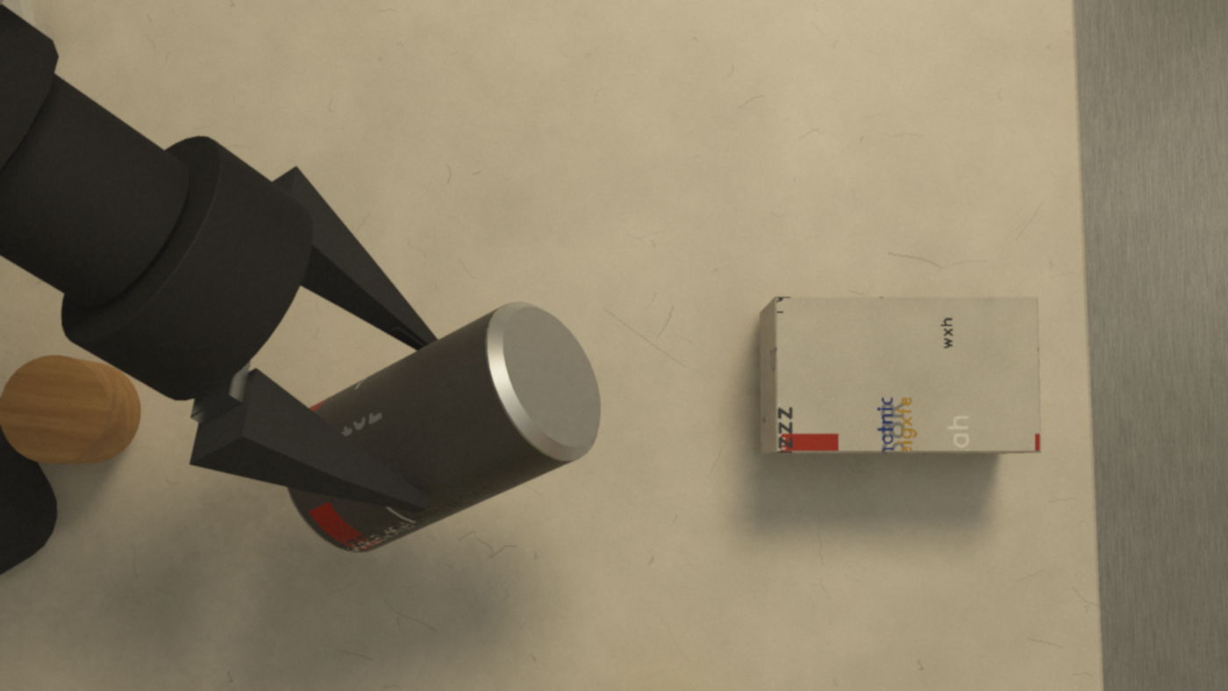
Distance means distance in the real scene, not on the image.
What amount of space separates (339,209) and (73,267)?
0.915ft

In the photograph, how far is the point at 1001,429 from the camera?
0.68 metres

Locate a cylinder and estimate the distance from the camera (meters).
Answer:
(69, 410), 0.700 meters

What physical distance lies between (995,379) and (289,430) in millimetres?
325

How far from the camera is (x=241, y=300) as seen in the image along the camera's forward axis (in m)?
0.50

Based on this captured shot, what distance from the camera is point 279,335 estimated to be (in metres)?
0.75

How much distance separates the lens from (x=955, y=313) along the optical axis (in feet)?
2.23

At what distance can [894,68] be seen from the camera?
76.4 centimetres

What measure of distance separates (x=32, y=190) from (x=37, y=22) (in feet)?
1.02

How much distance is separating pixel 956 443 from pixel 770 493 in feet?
0.36

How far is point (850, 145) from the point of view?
2.495 ft

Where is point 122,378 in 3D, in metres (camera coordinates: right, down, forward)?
(-0.243, 0.016, 0.740)

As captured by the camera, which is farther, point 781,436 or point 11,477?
point 11,477

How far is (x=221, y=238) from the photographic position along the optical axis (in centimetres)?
49.2

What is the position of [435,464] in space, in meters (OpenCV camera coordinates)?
(-0.068, 0.045, 0.573)

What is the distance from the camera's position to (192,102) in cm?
76.2

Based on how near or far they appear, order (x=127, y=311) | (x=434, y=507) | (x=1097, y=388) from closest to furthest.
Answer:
1. (x=127, y=311)
2. (x=434, y=507)
3. (x=1097, y=388)

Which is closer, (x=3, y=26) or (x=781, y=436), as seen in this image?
(x=3, y=26)
